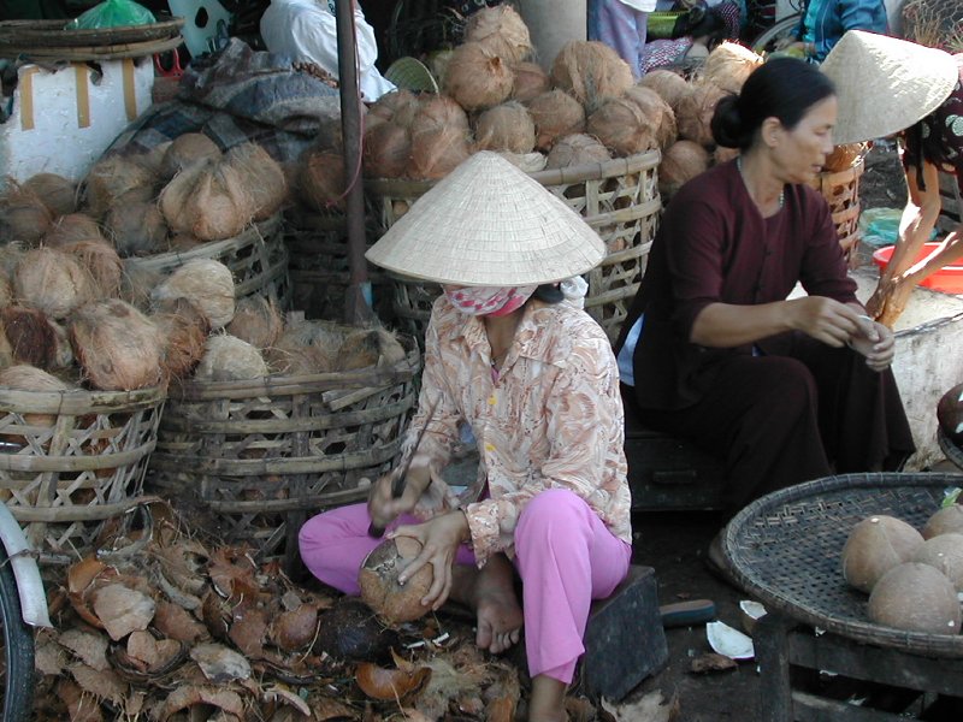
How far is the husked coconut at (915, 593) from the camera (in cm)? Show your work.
Opposite edges: (867, 605), (962, 605)
Physical size ≈ 16.3 cm
Size in pixels = 962 - 867 = 95 px
Focal length ≈ 1210 px
Depth = focal length · physical size / size in pixels = 1210 · 16.3 / 95 = 207.6 cm
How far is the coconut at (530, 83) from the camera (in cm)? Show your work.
Opposite edges: (524, 62), (524, 104)
Physical size ≈ 15.2 cm
Size in pixels = 104 - 62 = 42 px
Depth = focal length · physical size / size in pixels = 1210 · 15.2 / 42 = 437.9 cm
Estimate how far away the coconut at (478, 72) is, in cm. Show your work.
Opposite edges: (448, 60), (507, 97)
Physical size ≈ 24.0 cm
Size in pixels = √((507 - 448)² + (97 - 60)²) = 70 px
Depth = focal length · physical size / size in pixels = 1210 · 24.0 / 70 = 414.9 cm
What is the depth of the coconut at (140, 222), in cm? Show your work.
Opposite edges: (122, 194), (147, 255)
Physical size ≈ 20.3 cm
Size in pixels = √((147 - 122)² + (255 - 194)²) = 66 px
Depth = focal length · physical size / size in pixels = 1210 · 20.3 / 66 = 372.2 cm
